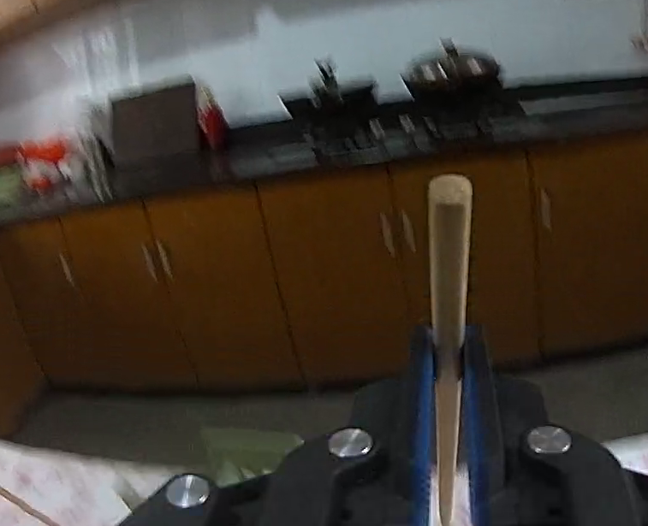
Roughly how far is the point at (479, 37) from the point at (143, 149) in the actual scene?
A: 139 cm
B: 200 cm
A

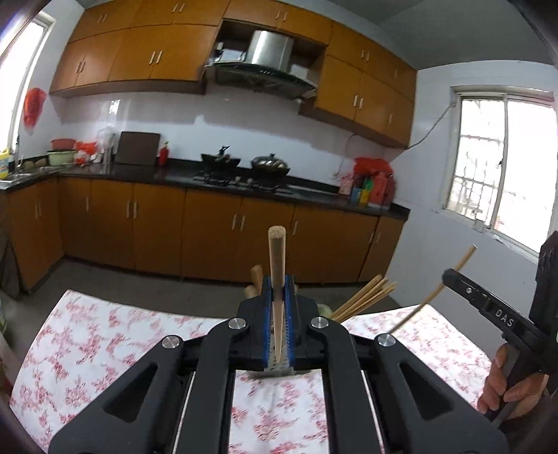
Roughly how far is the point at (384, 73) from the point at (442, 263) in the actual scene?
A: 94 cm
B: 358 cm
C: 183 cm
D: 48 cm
C

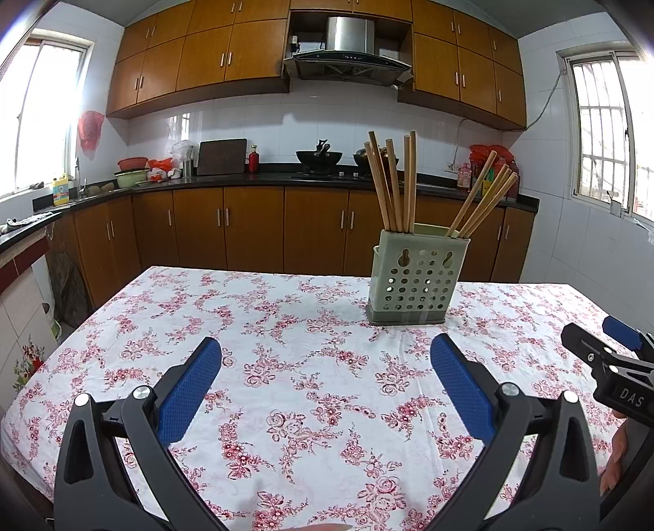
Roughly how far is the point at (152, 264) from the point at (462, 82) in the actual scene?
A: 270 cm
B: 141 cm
A

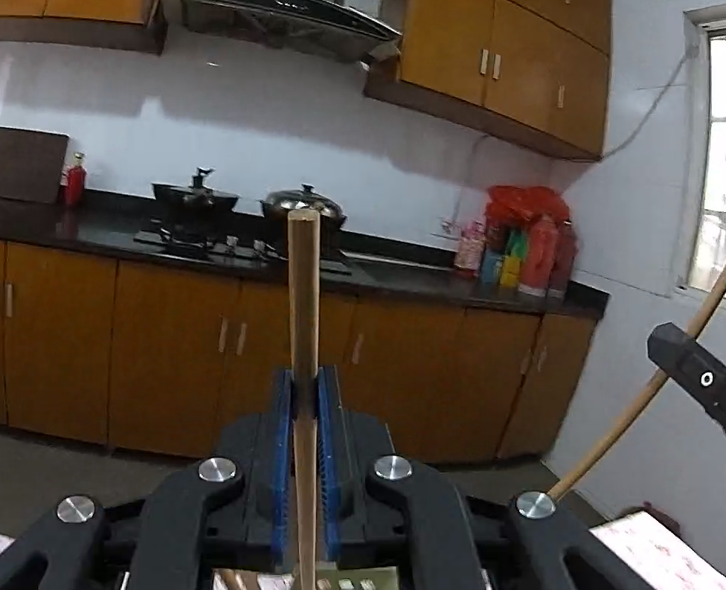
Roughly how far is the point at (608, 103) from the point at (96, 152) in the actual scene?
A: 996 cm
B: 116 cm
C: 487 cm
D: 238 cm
D

